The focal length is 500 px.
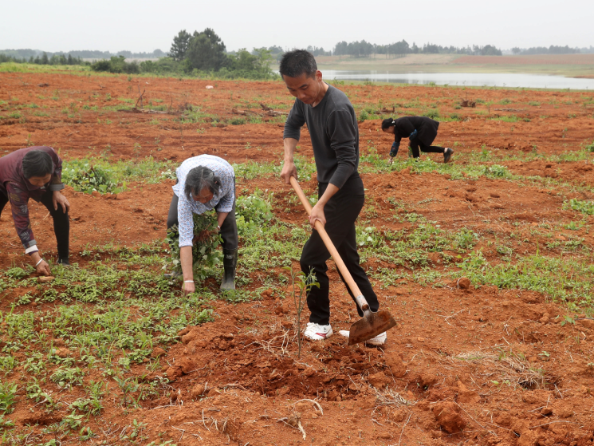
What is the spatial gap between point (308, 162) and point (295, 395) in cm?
675

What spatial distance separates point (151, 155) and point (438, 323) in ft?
24.0

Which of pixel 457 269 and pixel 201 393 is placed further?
pixel 457 269

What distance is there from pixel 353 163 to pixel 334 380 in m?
1.38

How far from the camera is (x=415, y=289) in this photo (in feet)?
15.4

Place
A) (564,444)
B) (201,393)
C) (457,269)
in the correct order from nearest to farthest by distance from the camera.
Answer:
(564,444) → (201,393) → (457,269)

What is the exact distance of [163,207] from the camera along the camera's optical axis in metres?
6.69

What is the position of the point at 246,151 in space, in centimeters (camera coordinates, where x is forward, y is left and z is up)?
(1071, 106, 152)

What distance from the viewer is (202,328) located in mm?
3763

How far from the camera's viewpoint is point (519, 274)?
4911 millimetres

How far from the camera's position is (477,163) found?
9.81 m

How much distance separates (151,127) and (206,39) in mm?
25355

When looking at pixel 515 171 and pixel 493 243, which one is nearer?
pixel 493 243

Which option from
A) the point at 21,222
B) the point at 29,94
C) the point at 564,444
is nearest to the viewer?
the point at 564,444

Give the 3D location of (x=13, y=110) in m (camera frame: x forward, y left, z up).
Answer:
(13.95, 7.74, 3.08)

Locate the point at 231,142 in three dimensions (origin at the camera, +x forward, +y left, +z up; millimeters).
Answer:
(11695, 1510, 1868)

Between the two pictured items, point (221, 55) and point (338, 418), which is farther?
point (221, 55)

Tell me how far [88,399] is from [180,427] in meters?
0.67

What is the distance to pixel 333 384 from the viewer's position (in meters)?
3.22

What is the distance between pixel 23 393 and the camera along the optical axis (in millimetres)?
3064

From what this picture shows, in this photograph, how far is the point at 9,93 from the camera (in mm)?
16306

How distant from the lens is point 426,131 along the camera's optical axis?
959 cm

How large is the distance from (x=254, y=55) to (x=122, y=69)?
8.98 metres
